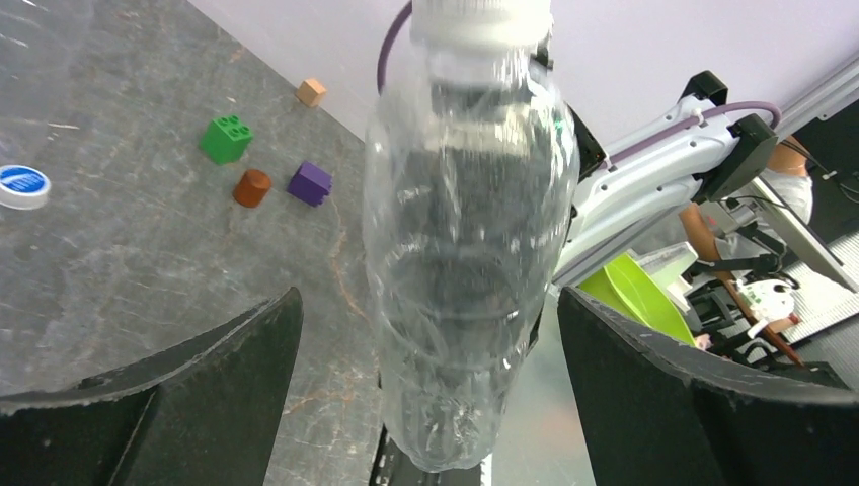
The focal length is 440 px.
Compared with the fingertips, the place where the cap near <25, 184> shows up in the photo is higher.
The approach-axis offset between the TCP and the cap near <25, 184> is 150 mm.
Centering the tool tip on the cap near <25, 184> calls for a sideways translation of 289 mm to the left.
